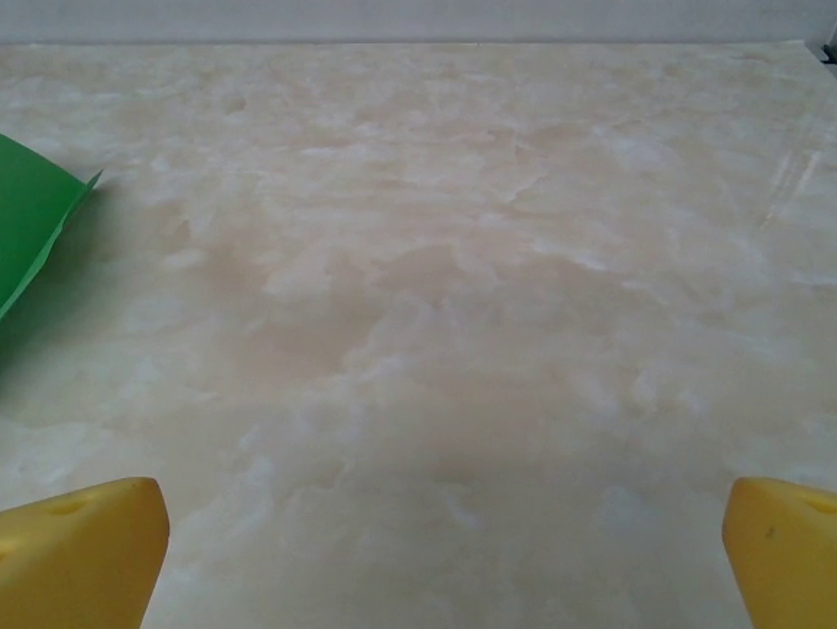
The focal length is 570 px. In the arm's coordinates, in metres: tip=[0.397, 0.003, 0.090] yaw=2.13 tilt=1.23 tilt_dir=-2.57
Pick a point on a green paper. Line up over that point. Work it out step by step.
Green paper: pixel (31, 196)
Going straight down, the gripper lands: below the image
Error right in the image ≈ -0.180 m
Error up in the image ≈ 0.161 m
Image right, in the arm's axes = (cos(yaw), sin(yaw)) = (cos(2.13), sin(2.13)) = (-0.531, 0.848)
Image up, in the arm's axes = (-sin(yaw), cos(yaw)) = (-0.848, -0.531)
Move = error right · image right + error up · image up = -0.180 · (-0.531, 0.848) + 0.161 · (-0.848, -0.531) = (-0.041, -0.238) m
Target = tip + move = (0.397, 0.003) + (-0.041, -0.238) = (0.356, -0.235) m
Length of the move = √((-0.041)² + (-0.238)²) = 0.242 m
Lined up already (within 0.02 m)? 0.242 ≥ 0.02, so no
